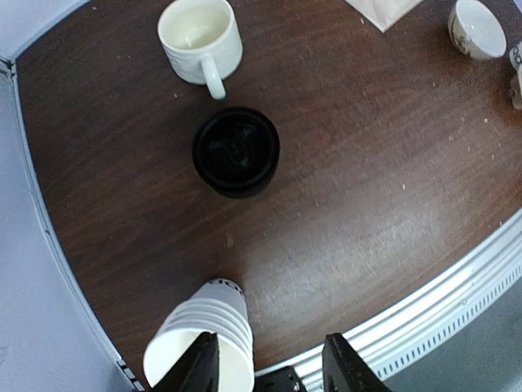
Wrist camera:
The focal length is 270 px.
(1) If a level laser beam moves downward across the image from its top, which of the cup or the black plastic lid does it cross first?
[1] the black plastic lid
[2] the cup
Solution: [2]
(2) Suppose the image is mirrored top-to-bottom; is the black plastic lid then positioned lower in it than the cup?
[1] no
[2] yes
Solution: [1]
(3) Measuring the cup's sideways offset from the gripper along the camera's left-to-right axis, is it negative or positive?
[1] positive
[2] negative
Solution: [2]
